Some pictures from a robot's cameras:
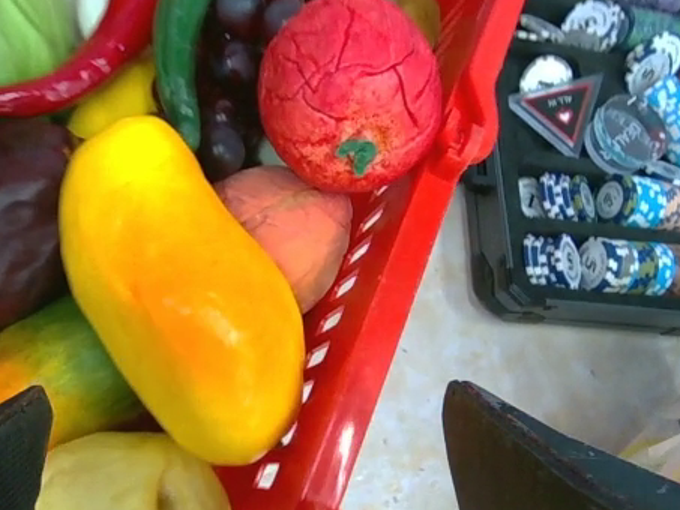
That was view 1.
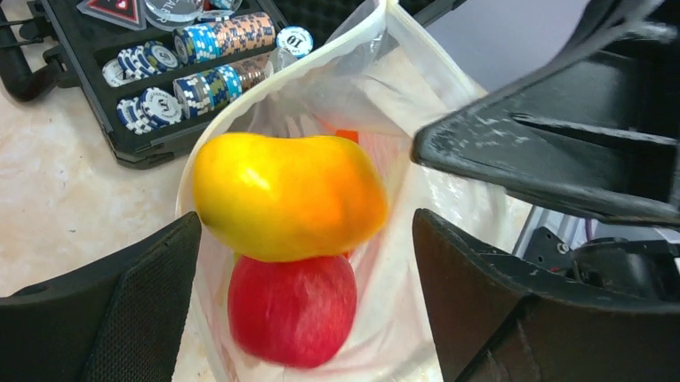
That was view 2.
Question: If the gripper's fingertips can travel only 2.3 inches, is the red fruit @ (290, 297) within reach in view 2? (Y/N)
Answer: Y.

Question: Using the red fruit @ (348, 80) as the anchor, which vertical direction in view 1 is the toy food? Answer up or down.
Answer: down

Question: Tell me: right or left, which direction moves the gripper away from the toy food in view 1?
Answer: left

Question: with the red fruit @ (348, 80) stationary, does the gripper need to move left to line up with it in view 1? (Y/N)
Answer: N.

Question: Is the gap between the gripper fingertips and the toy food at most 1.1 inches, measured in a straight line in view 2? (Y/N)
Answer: Y.

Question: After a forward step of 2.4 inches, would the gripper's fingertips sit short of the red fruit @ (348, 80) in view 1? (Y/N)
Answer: Y.

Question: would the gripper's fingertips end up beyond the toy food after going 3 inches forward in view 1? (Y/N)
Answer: N.

